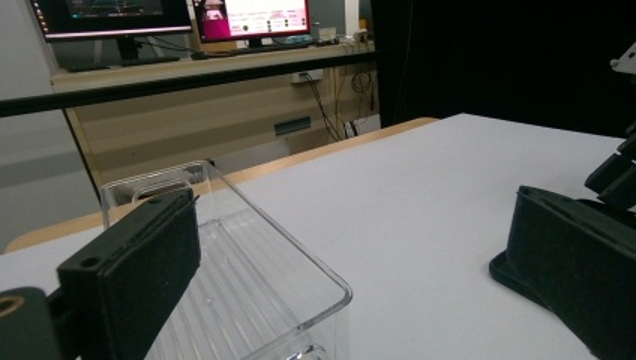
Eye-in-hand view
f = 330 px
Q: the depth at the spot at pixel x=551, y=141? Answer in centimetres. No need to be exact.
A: 52 cm, roughly.
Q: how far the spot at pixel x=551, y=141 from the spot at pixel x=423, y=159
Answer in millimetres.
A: ~218 mm
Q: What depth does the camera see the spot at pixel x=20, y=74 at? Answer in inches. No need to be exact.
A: 41 in or so.
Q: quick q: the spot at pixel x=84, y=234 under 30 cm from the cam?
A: nope
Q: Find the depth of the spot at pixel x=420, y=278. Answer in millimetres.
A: Roughly 263 mm from the viewpoint.
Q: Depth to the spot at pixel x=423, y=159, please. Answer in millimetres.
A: Somewhere near 497 mm.
